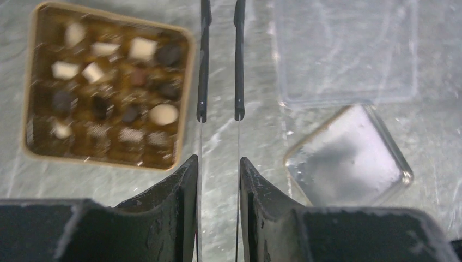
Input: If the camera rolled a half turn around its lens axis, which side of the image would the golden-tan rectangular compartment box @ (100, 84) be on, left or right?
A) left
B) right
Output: B
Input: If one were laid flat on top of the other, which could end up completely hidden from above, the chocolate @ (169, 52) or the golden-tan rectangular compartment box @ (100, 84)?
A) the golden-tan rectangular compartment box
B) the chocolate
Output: B
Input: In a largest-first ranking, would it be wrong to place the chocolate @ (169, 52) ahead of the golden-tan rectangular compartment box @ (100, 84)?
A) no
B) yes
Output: B
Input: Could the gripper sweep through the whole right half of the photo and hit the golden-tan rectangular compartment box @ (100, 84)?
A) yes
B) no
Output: B
